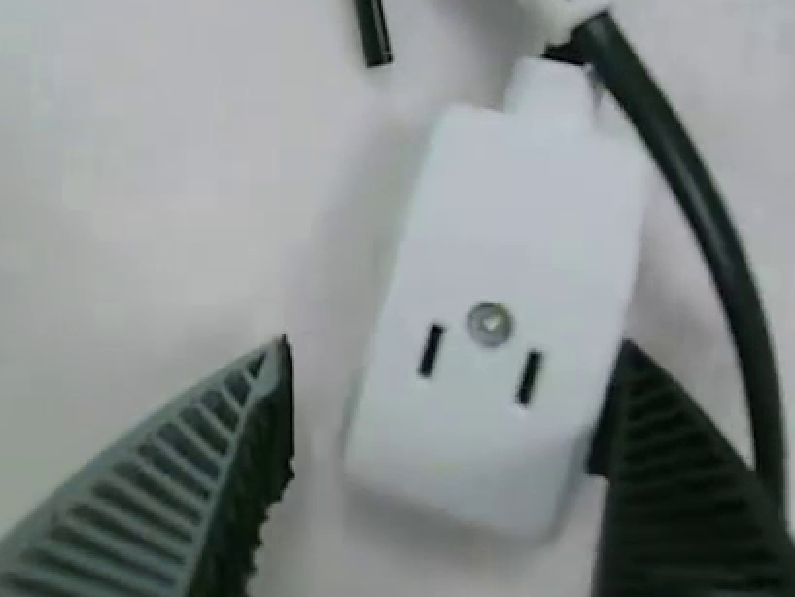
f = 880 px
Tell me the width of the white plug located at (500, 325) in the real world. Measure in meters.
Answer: Somewhere near 0.027 m.
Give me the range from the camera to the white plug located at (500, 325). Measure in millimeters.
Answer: 104 mm.
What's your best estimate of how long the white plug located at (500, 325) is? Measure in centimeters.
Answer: 5.6 cm end to end.
